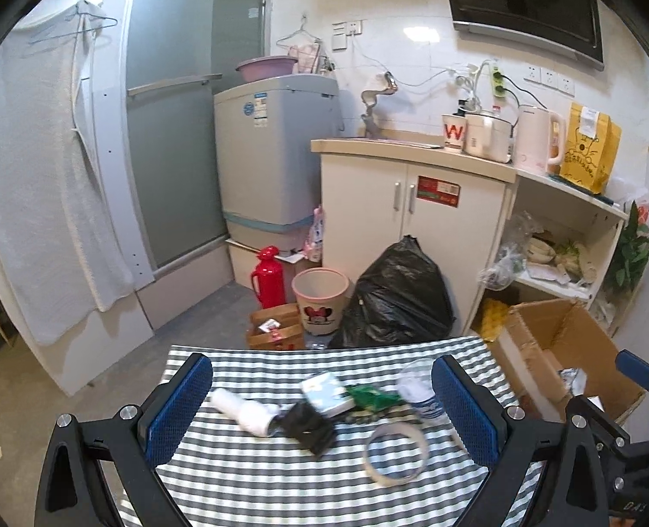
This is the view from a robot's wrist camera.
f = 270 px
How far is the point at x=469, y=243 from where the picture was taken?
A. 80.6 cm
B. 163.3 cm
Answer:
A
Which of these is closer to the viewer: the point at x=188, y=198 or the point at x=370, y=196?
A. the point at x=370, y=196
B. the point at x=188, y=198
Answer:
A
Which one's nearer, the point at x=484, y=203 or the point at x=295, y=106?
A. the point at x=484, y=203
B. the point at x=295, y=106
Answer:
A
